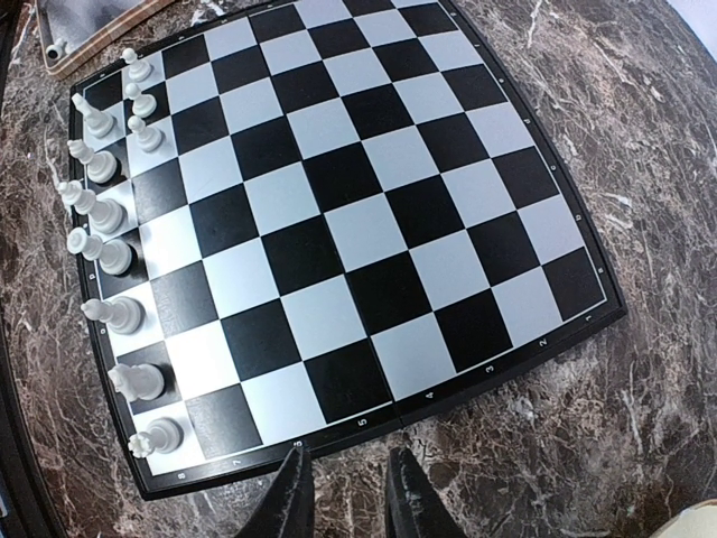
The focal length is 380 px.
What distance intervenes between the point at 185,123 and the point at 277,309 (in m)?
0.122

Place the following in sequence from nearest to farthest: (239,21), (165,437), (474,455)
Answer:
(165,437), (474,455), (239,21)

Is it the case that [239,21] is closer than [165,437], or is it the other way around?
[165,437]

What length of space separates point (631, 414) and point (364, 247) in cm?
19.2

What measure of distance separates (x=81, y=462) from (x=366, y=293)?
0.657 feet

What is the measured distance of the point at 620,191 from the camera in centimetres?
20.8

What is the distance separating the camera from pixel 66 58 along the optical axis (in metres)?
0.218

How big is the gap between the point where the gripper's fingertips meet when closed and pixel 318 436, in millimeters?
77

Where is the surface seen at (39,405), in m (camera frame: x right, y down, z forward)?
(-0.197, 0.086, 0.180)

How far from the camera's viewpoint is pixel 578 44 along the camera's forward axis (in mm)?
234

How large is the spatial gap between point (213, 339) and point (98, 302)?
0.058 meters

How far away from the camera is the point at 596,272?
0.590 feet

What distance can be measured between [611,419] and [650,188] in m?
0.159

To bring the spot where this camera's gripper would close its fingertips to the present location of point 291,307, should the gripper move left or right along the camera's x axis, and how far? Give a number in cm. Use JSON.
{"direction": "left", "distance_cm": 2.7}

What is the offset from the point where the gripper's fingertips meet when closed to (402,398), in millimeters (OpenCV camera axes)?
(25, 7, 75)

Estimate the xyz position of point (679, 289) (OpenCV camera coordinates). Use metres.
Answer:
(0.225, 0.014, 0.194)

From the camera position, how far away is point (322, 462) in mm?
177

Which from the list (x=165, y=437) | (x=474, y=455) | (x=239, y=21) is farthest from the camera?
(x=239, y=21)

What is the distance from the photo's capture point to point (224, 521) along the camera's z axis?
169 mm

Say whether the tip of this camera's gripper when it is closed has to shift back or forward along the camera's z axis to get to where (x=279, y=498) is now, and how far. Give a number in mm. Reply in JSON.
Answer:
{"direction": "back", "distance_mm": 25}

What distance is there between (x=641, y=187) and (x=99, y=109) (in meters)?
0.372

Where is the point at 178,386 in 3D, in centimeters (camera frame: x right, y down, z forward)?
(-8.2, 5.6, 16.9)

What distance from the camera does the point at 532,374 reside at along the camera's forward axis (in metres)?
0.185

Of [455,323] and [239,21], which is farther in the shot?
[239,21]

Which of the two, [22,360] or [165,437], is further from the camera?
[22,360]

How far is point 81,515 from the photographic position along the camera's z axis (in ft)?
0.542

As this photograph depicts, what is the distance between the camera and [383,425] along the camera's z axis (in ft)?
0.545
